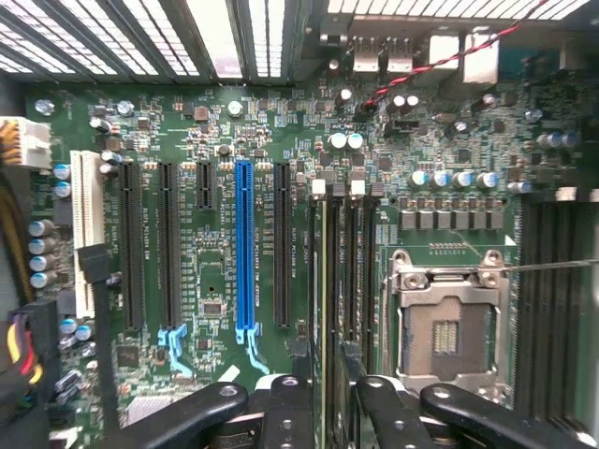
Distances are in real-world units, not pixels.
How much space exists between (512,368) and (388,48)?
198 mm

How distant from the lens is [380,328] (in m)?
0.21

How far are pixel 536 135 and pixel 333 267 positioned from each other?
0.465ft

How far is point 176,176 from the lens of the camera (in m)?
0.20

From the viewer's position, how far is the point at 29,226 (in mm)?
190

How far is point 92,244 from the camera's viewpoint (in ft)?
0.61

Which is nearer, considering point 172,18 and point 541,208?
point 172,18

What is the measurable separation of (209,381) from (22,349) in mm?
92

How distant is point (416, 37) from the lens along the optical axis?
182 mm

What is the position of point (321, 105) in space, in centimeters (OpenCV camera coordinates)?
(1.3, -6.8, 20.2)

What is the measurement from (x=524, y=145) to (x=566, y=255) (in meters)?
0.07

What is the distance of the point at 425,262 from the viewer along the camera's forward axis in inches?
8.37

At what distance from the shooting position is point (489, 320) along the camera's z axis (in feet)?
0.70

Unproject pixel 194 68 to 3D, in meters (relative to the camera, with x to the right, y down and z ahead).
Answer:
(-0.050, -0.077, 0.177)

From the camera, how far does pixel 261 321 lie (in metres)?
0.21

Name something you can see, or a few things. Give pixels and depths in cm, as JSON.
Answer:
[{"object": "empty cpu socket", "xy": [447, 327], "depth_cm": 21.4}, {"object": "motherboard", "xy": [216, 140], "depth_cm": 20.1}, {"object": "ram", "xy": [322, 280], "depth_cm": 20.7}]

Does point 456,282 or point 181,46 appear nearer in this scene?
point 181,46
